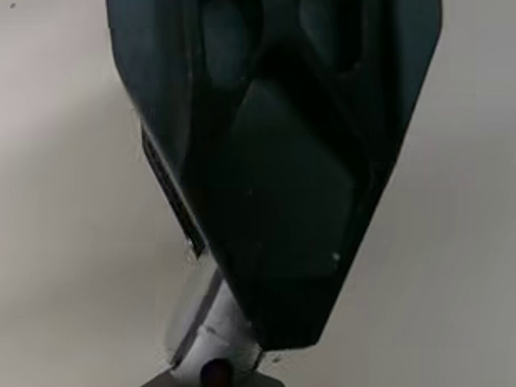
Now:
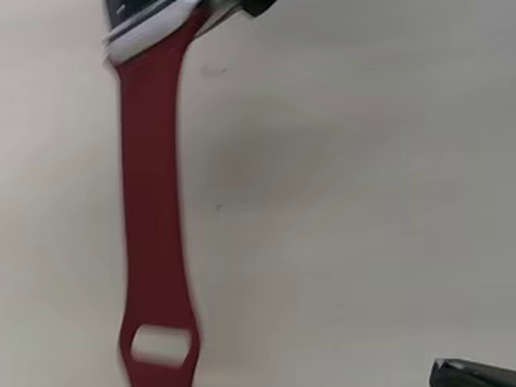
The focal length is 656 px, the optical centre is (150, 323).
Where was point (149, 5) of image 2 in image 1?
moved
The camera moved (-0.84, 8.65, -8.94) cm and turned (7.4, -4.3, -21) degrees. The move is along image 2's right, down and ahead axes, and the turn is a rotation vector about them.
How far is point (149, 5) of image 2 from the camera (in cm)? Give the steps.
Match in image 1: it moved, so can't triangulate
Depth ≈ 15.4 cm
